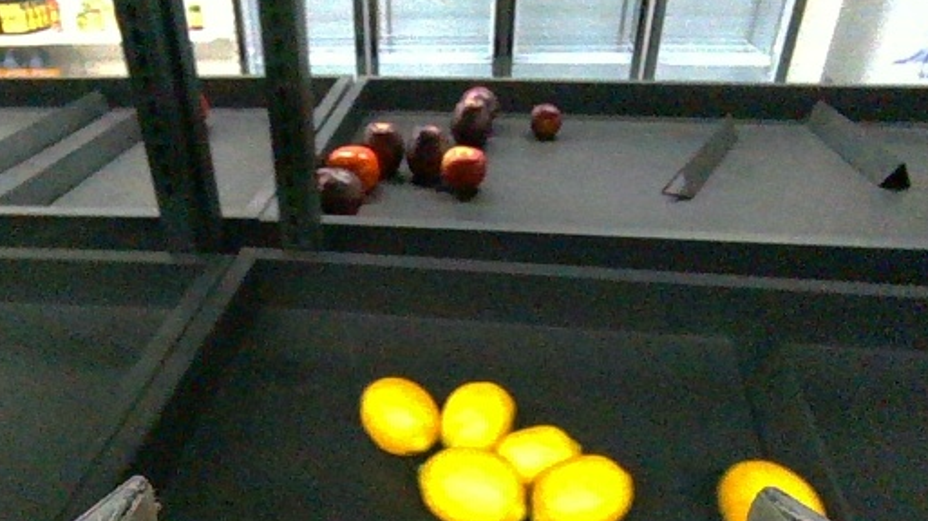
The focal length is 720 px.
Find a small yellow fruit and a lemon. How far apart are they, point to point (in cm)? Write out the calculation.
Small yellow fruit: pixel (473, 491), depth ≈ 58.9 cm
Lemon: pixel (397, 409), depth ≈ 67.9 cm
Difference across the image ≈ 8.5 cm
Depth difference = 67.9 - 58.9 = 9.0 cm
Distance = √(difference across the image² + depth difference²) = √(8.5² + 9.0²) = 12.4 cm
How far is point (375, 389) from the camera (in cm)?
70.6
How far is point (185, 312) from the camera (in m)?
0.810
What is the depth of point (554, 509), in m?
0.581
